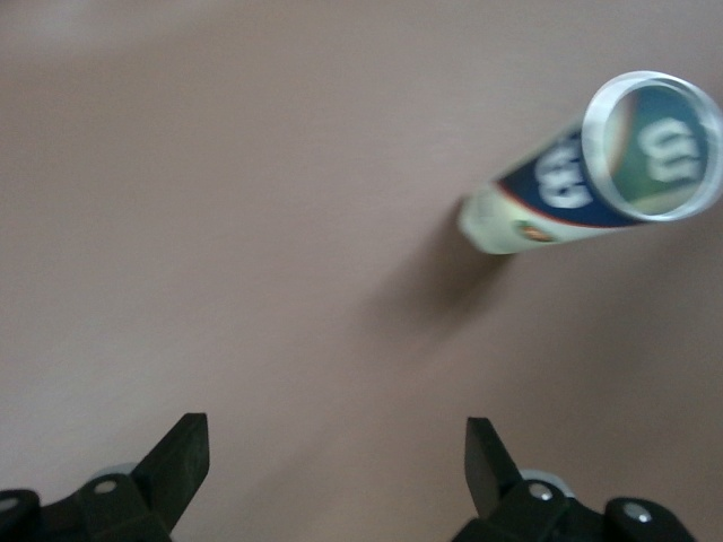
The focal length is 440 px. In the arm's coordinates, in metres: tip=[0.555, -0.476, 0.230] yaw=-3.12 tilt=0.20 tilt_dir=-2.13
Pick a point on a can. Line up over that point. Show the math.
Can: at (641, 158)
Going straight down, the gripper lands at: (325, 365)
Offset right in the image ≈ 0.185 m
Offset up in the image ≈ 0.136 m
Image right, in the arm's axes = (cos(yaw), sin(yaw)) = (cos(-3.12), sin(-3.12)) = (-1.000, -0.022)
Image up, in the arm's axes = (-sin(yaw), cos(yaw)) = (0.022, -1.000)
Move = offset right · image right + offset up · image up = 0.185 · (-1.000, -0.022) + 0.136 · (0.022, -1.000) = (-0.182, -0.140) m
Target = tip + move = (0.555, -0.476) + (-0.182, -0.140) = (0.373, -0.616) m
Distance to move = √((-0.182)² + (-0.140)²) = 0.230 m
Lined up to begin with (within 0.02 m)? 0.230 ≥ 0.02, so no
